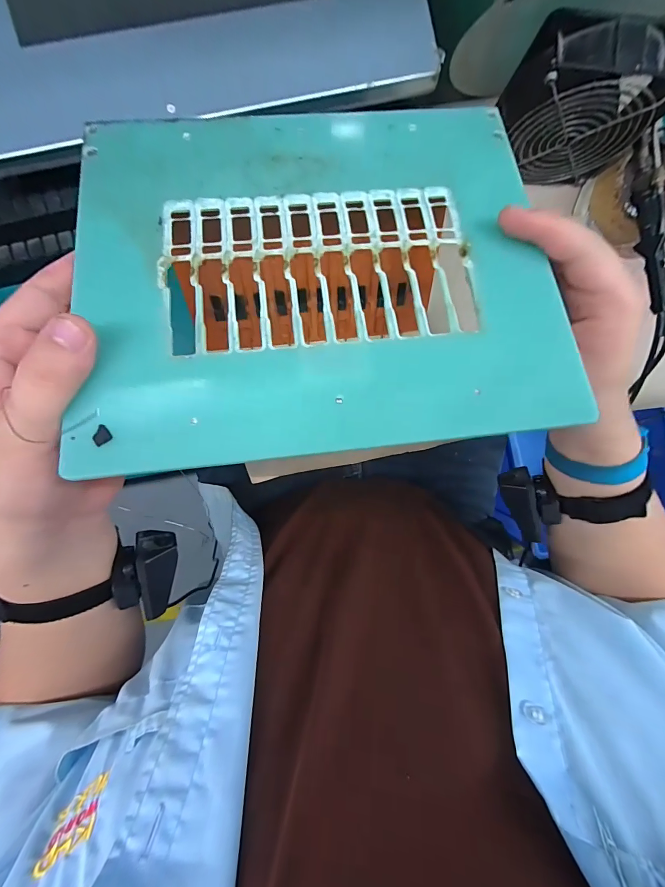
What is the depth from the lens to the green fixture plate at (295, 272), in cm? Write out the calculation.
Edges: (60, 434), (593, 393)
Physical size across the view ≈ 29.4 cm
Apparent size = sqrt((593 - 60)^2 + (434 - 393)^2) = 535 px
Focal length ≈ 360 px
Distance from the camera = focal length * physical size / apparent size = 360 * 29.4 / 535 = 19.8 cm
